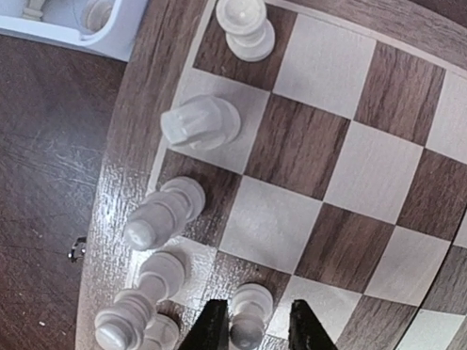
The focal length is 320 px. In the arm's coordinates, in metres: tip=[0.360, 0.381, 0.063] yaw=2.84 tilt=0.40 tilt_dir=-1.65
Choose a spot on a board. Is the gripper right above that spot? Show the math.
Board: pixel (377, 191)
Where the gripper would land: (256, 314)
Offset right in the image ≈ 0.042 m
Offset up in the image ≈ 0.036 m
Image right, in the arm's axes = (cos(yaw), sin(yaw)) = (cos(2.84), sin(2.84)) = (-0.955, 0.297)
Image up, in the arm's axes = (-sin(yaw), cos(yaw)) = (-0.297, -0.955)
Move = offset right · image right + offset up · image up = 0.042 · (-0.955, 0.297) + 0.036 · (-0.297, -0.955) = (-0.051, -0.022) m
Target = tip + move = (0.360, 0.381) + (-0.051, -0.022) = (0.309, 0.359) m
Distance to move = √((-0.051)² + (-0.022)²) = 0.056 m
Lined up (within 0.02 m)? 0.056 ≥ 0.02, so no
